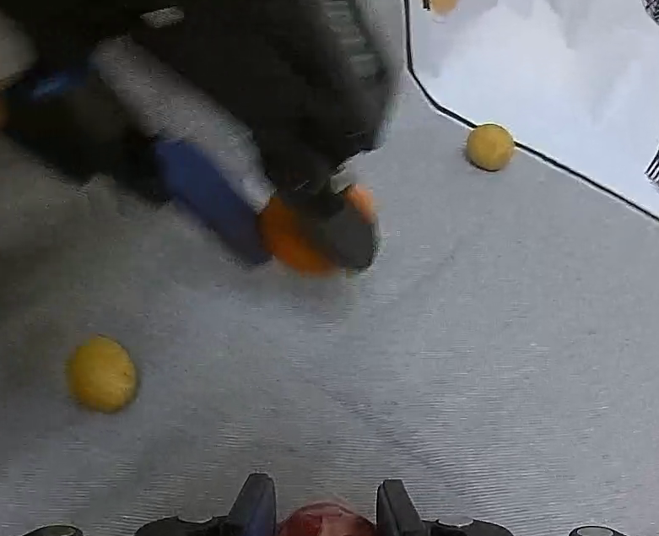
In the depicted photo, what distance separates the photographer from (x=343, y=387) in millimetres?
236

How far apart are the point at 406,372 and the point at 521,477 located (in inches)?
2.40

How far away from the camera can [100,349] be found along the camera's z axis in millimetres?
223

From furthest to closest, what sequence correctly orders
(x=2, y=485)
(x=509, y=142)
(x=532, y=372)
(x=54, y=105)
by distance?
1. (x=509, y=142)
2. (x=532, y=372)
3. (x=2, y=485)
4. (x=54, y=105)

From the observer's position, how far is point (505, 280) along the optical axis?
27.8 cm

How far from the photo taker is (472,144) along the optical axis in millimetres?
336

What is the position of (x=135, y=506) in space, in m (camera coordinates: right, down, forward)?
(-0.067, 0.080, 0.198)

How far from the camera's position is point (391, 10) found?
1.127 feet

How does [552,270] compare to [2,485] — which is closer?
[2,485]

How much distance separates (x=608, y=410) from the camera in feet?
0.741

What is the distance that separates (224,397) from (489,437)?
100mm

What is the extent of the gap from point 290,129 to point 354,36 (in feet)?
0.074

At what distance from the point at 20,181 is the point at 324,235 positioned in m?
0.157

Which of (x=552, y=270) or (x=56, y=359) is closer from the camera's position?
(x=56, y=359)

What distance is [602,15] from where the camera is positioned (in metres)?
0.402

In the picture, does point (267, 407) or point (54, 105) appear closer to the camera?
point (54, 105)

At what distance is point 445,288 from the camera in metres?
0.274

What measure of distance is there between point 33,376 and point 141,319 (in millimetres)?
53

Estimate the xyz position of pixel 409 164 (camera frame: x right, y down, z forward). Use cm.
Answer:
(4.4, -5.7, 34.1)

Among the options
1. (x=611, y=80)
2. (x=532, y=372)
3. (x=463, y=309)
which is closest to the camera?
(x=532, y=372)

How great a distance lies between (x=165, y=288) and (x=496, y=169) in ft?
0.616

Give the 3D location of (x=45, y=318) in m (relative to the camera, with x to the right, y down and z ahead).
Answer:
(-0.124, 0.020, 0.257)

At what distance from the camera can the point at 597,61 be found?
401 mm
